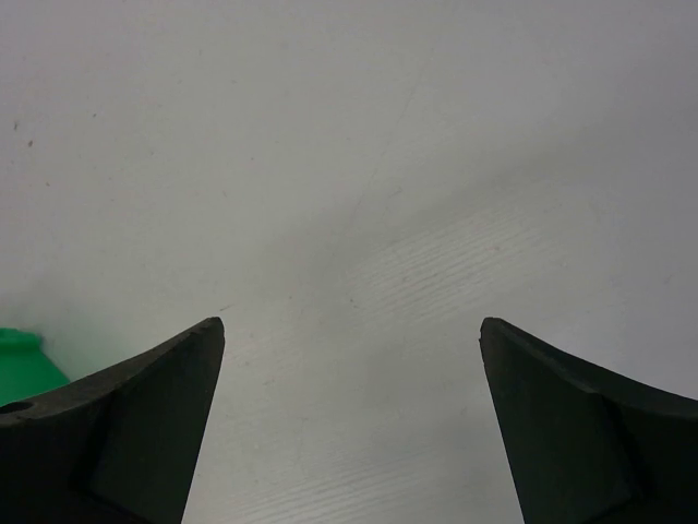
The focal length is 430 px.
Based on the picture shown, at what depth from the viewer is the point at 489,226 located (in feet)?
0.880

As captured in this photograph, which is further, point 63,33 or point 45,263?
point 63,33

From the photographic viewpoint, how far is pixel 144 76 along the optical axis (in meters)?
0.348

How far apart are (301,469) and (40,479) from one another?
239 mm

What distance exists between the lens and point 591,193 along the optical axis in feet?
0.838

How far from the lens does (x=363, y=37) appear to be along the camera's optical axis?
304mm

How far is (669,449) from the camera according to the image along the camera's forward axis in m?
0.061

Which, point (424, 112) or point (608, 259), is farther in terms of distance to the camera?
point (424, 112)

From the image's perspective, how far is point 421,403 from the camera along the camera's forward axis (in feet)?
0.872

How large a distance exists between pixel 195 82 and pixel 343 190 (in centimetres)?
15.5

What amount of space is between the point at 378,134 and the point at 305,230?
83 millimetres

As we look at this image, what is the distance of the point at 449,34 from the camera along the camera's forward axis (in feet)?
0.947

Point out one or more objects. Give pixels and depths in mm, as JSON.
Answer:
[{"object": "green bin", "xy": [22, 366], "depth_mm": 319}]

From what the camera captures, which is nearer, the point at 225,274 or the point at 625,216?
the point at 625,216

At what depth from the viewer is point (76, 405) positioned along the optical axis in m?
0.076

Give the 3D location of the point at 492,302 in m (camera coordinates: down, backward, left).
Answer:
(0.021, -0.262, -0.082)

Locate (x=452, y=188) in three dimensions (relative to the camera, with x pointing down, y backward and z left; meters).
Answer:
(-0.052, -0.277, -0.061)

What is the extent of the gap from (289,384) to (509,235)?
173 millimetres
